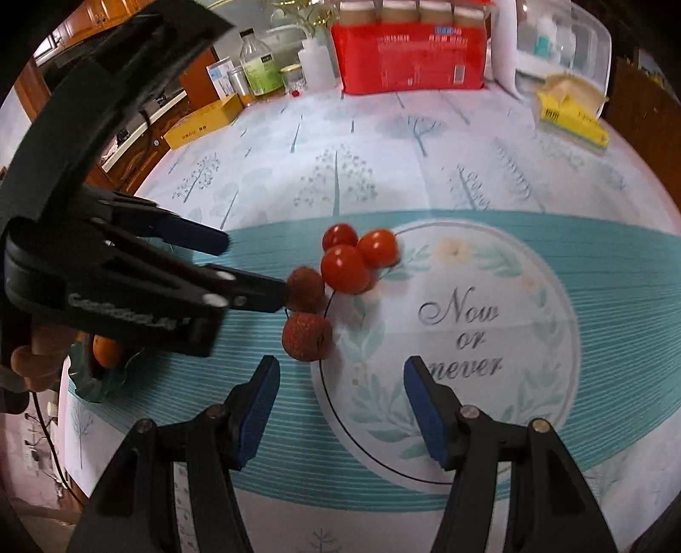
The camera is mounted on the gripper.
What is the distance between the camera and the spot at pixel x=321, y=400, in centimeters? 15
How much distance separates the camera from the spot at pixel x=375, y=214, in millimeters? 219
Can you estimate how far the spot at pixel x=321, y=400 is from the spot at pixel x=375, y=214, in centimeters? 16
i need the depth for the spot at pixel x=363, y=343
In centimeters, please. 17
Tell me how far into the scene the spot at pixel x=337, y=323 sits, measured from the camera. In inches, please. 7
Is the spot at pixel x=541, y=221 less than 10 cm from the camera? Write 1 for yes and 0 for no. 0
